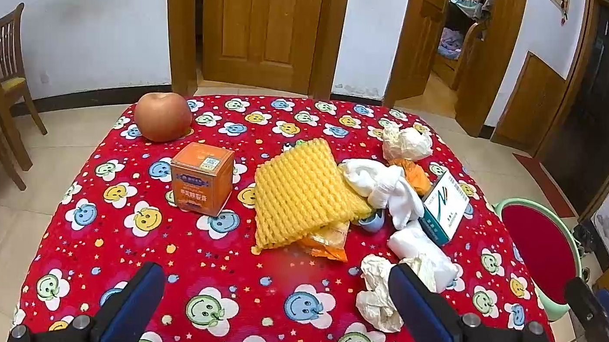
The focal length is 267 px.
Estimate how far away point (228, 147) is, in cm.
32.2
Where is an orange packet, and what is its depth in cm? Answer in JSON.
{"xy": [325, 243], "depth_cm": 20.5}
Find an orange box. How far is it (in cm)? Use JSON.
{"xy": [202, 178], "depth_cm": 21.1}
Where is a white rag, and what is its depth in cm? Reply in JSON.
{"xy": [386, 186], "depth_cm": 21.9}
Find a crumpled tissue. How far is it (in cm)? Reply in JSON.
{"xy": [377, 299], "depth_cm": 16.2}
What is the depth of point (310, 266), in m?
0.214
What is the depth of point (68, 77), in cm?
132.9
